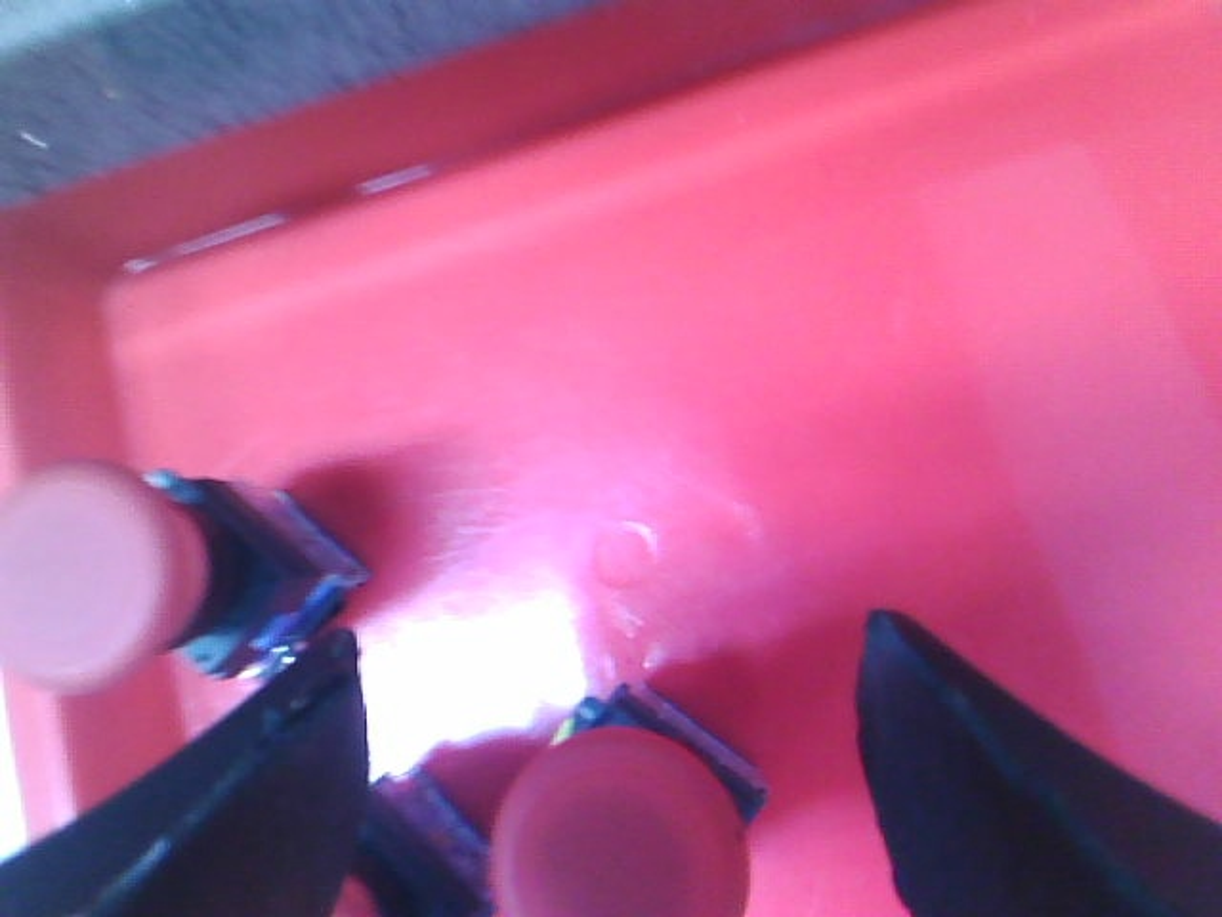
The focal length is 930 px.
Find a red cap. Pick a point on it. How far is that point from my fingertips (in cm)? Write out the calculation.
Where the fingertips would meet: at (623, 692), depth: about 11.7 cm
Red cap: at (104, 562), depth: about 15.4 cm
Forward = object depth - fingertip depth = 15.4 - 11.7 = 3.7 cm
Right of the fingertips: about -8.4 cm
Down from the fingertips: about -1.2 cm
Straight-line distance = sqrt(forward^2 + right^2 + down^2) = sqrt(3.7^2 + (-8.4)^2 + (-1.2)^2) = 9.3 cm
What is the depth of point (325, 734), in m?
0.099
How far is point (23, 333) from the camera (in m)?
0.229
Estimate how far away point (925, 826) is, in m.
0.097
